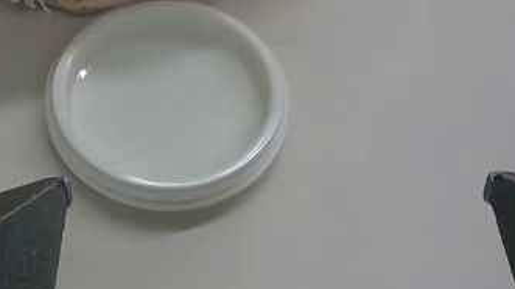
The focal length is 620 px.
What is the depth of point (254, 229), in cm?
19.9
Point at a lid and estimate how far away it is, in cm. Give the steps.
Position in the image: (167, 98)
Edge pixels: (47, 105), (288, 105)
Size in pixels = 288 - 47 = 241 px
True size: about 8.4 cm
Distance = focal length * true size / size in pixels = 620 * 8.4 / 241 = 21.6 cm
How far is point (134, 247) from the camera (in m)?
0.19
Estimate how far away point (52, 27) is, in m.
0.24
